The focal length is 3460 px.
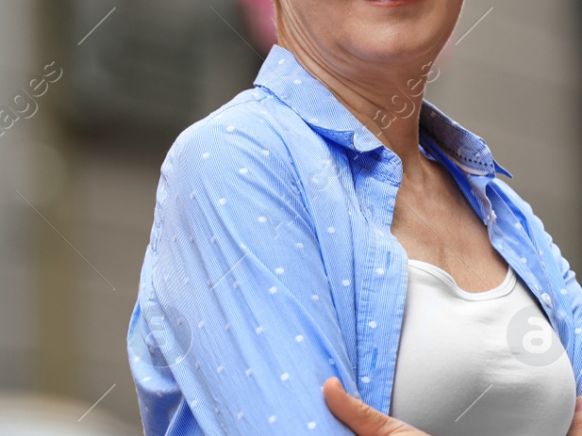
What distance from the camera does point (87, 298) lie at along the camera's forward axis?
20.7 m

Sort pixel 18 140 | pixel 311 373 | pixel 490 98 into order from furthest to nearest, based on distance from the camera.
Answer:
pixel 490 98 > pixel 18 140 > pixel 311 373

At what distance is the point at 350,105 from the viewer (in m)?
4.08

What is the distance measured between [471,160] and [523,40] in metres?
21.1

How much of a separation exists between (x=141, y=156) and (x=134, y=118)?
0.36 meters

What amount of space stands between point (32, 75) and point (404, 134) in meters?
16.7

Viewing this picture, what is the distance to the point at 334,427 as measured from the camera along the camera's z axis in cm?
346

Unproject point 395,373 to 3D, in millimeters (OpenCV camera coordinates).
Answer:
(111, 164, 3661)

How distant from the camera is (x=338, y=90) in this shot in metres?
4.08

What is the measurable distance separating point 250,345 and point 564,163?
2285 cm

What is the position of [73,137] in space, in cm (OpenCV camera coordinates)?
(-129, -48, 2058)

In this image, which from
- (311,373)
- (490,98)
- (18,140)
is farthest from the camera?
(490,98)

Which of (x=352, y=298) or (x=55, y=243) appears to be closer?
(x=352, y=298)

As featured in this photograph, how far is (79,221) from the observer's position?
2064 centimetres

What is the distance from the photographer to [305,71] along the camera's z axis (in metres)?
4.06

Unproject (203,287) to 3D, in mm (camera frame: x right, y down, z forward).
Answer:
(-92, 73, 3653)

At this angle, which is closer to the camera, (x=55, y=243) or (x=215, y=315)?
(x=215, y=315)

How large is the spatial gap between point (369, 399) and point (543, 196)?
22.0 m

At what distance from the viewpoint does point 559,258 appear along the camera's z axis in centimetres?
448

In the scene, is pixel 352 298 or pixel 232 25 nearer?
pixel 352 298

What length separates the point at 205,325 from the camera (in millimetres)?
3626

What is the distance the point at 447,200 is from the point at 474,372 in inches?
21.7

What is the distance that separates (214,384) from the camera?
11.7 ft
